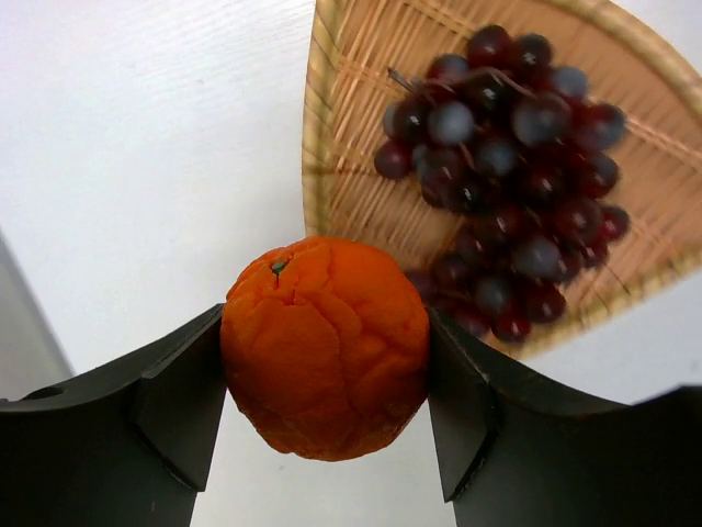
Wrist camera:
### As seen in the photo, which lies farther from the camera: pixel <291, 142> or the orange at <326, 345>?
pixel <291, 142>

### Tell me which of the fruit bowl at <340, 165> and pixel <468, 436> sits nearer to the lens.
pixel <468, 436>

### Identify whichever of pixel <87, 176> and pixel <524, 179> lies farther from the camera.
pixel <87, 176>

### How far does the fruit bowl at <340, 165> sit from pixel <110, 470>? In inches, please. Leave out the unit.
7.3

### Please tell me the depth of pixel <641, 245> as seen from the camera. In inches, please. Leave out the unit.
8.6

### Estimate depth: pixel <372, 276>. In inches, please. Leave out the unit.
4.5

